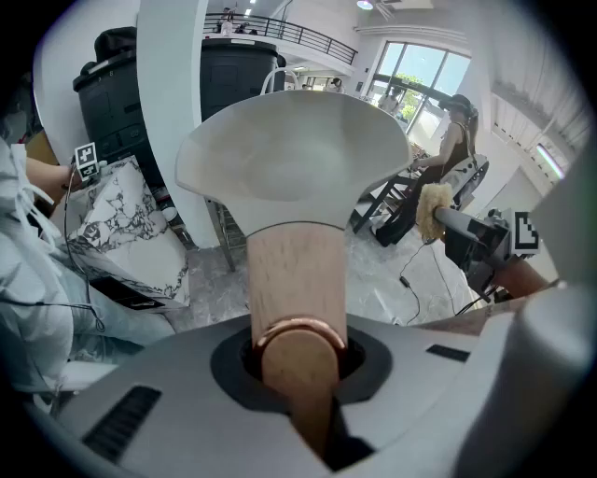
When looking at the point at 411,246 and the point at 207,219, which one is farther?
the point at 411,246

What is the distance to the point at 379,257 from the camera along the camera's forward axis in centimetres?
141.9

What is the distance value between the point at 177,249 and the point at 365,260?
162.3 centimetres

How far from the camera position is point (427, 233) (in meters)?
0.186

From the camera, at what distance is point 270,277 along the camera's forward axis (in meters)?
0.067

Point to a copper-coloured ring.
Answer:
(298, 323)

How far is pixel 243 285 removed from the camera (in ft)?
3.153

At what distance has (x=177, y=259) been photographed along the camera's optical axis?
0.775 m

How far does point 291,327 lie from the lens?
57 mm

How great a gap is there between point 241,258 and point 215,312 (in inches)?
17.57

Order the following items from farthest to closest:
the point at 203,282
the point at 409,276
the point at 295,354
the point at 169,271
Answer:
the point at 409,276, the point at 203,282, the point at 169,271, the point at 295,354

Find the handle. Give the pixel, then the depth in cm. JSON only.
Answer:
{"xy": [296, 281], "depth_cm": 6.5}

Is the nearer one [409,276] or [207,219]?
[207,219]

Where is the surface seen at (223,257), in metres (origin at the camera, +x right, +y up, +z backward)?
(-0.600, -0.153, -1.041)

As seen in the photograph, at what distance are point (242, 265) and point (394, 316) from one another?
1.404 meters

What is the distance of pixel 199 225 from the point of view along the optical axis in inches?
33.28

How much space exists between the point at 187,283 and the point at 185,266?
0.128 meters

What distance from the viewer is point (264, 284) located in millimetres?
67

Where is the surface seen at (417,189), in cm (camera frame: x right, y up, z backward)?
(108.5, 44.0, -102.7)

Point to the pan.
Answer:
[294, 149]
